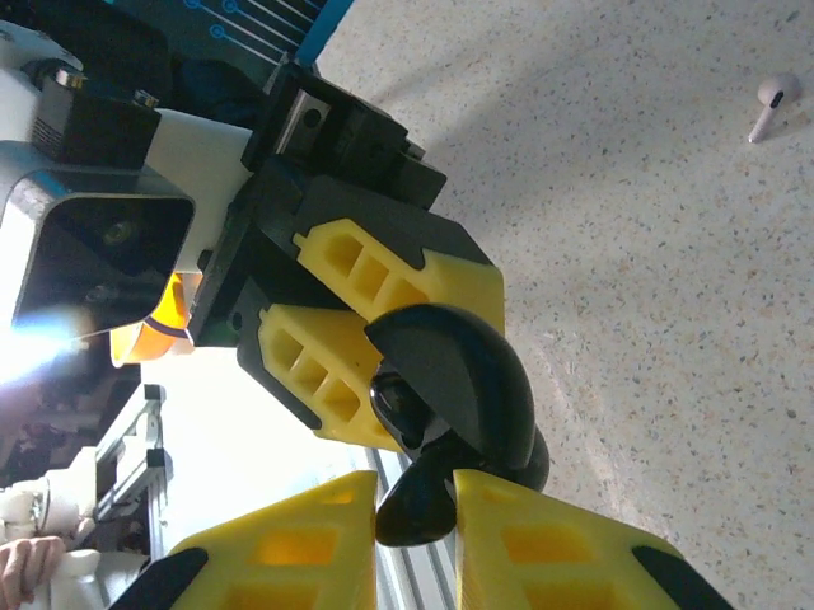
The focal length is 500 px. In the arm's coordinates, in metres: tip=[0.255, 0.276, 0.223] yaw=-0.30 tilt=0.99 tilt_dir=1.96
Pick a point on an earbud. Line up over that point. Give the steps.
Earbud: at (781, 88)
Spot straight below the gripper: (416, 494)
Error right in the image: about 0.053 m
Error up in the image: about 0.169 m
Image right, in the arm's axes = (cos(yaw), sin(yaw)) = (cos(-0.30), sin(-0.30)) = (0.955, -0.296)
Image up, in the arm's axes = (-sin(yaw), cos(yaw)) = (0.296, 0.955)
Move = error right * image right + error up * image up = 0.053 * (0.955, -0.296) + 0.169 * (0.296, 0.955) = (0.101, 0.146) m
Target = tip + move = (0.255, 0.276) + (0.101, 0.146) = (0.356, 0.422) m
Distance to move = sqrt(0.101^2 + 0.146^2) = 0.178 m
Lined up before moving (within 0.02 m)? 0.178 >= 0.02, so no
